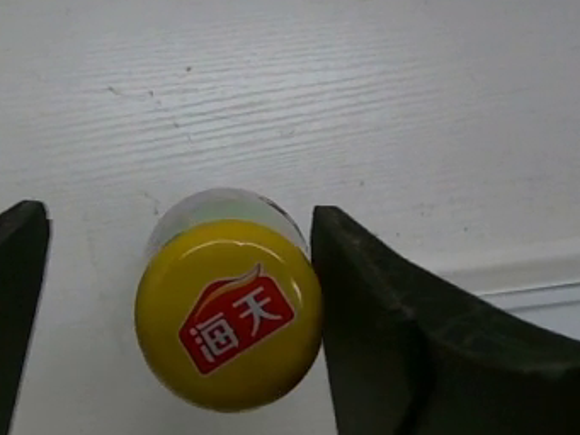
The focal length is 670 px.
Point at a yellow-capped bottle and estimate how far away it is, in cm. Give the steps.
Location: (230, 298)
Edges: (136, 299), (320, 299)
Size in pixels = 320 - 136 = 184 px
Real size ≈ 3.2 cm
Distance = focal length * real size / size in pixels = 670 * 3.2 / 184 = 11.7 cm
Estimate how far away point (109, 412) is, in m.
0.29
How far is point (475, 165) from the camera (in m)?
0.30
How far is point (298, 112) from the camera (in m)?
0.31
